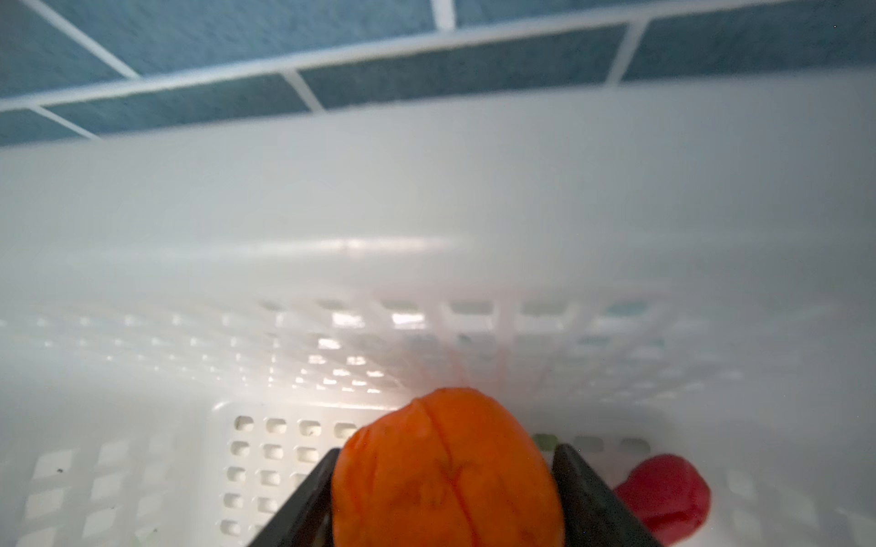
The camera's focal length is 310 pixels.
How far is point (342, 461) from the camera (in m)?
0.078
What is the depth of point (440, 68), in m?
0.115
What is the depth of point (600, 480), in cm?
7.9
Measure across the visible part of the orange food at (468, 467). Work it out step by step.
True size ≈ 5.2 cm
Edge pixels: (335, 467), (547, 467)
Size in the image = 547 - 335 = 212 px
